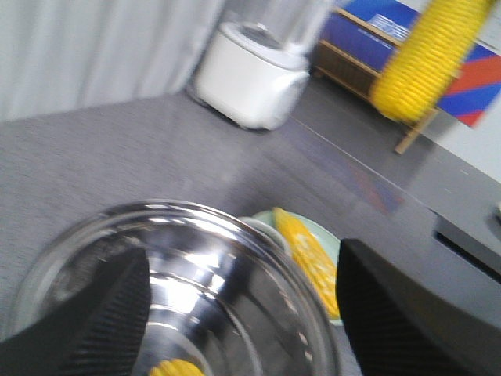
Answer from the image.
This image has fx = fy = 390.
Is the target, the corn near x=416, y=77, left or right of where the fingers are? The answer is right.
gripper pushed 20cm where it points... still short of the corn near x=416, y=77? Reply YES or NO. YES
